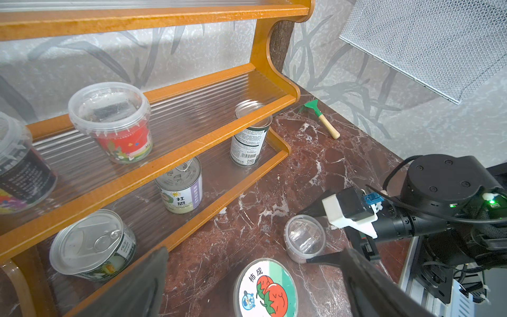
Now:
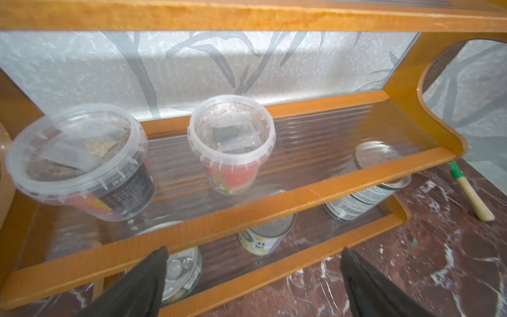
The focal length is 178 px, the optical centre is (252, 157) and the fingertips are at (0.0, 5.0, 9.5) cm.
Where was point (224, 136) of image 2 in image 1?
[104, 113]
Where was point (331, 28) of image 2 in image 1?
[145, 27]
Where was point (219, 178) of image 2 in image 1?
[113, 147]
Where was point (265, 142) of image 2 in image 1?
[138, 109]
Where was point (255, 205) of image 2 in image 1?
[154, 162]
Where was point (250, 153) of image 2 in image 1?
[127, 118]
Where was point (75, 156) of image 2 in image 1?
out of view
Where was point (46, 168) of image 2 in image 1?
out of view
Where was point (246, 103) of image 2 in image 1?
[121, 87]
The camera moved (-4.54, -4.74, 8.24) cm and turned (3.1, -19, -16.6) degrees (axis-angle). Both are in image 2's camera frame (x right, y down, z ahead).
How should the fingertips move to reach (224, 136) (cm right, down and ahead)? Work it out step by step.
Match in image 1: (104, 113)
Lens distortion: small, but non-square pixels can throw off triangulation
Depth by eye ~ 13.8 cm
Right of the camera = (x - centre x) * depth / focal length = (224 - 252) * 13.8 / 178 = -2.2 cm
Down from the camera = (y - centre y) * depth / focal length = (136 - 157) * 13.8 / 178 = -1.6 cm
Offset = (right, down, depth) - fingertips = (-2.2, -1.6, 13.8) - (0.0, 5.0, 9.5) = (-2.2, -6.6, 4.3) cm
Between the fingers? no
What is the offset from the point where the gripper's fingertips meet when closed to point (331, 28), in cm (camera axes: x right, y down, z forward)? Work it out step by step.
Match in image 1: (145, 27)
Lens distortion: small
Corrected for the turn = (145, 27) rotated by (-3.1, 19, 16.6) degrees = (249, 38)
Parallax in x = 249 - 331 = -82 px
Pixels from centre = 249 - 252 = -3 px
Depth = (focal length * move right - pixels from centre * move ahead) / parallax = (178 * (-4.54) - (-3) * 8.24) / (-82) = (-808.12 - (-24.72)) / (-82) = -783.4 / (-82) = 9.6 cm
Right of the camera ~ 4.3 cm
Down from the camera ~ -6.5 cm
Offset = (right, down, depth) - fingertips = (4.3, -6.5, 9.6) - (0.0, 5.0, 9.5) = (4.3, -11.5, 0.1) cm
Between the fingers? no
